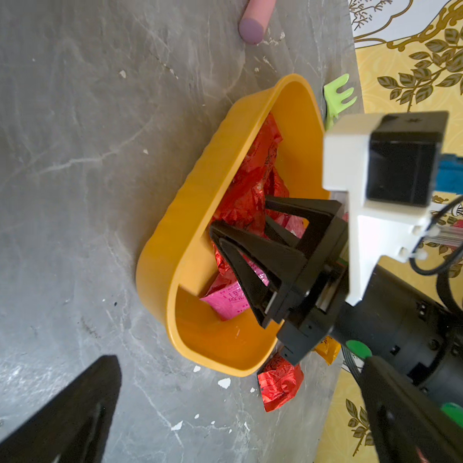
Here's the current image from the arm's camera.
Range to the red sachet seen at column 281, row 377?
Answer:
0.388 m
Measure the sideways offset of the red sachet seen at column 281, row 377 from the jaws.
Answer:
right by 0.069 m
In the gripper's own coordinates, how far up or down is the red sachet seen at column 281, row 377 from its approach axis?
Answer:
down by 0.278 m
